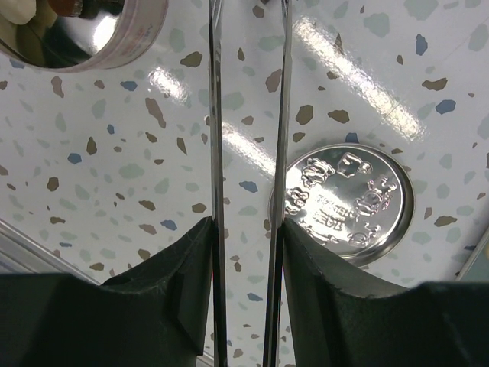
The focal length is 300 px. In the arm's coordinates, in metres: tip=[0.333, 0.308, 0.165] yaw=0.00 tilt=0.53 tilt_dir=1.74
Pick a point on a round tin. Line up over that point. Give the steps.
Round tin: pixel (350, 196)
Spot straight below the gripper: (264, 153)
Error right in the picture ≈ 0.086 m
Error up in the picture ≈ -0.042 m
Picture right, in the arm's axes = (cos(yaw), sin(yaw)) = (cos(0.00), sin(0.00)) = (1.000, 0.000)
Picture up, in the arm's axes = (-sin(yaw), cos(yaw)) = (0.000, 1.000)
Move = error right × picture right + error up × picture up = 0.086 × (1.000, 0.000) + (-0.042) × (0.000, 1.000) = (0.086, -0.042) m
New position = tip + move = (0.333, 0.308) + (0.086, -0.042) = (0.419, 0.266) m
Length of the move = √(0.086² + (-0.042)²) = 0.096 m
Lined up before moving (within 0.02 m)? 0.096 ≥ 0.02, so no
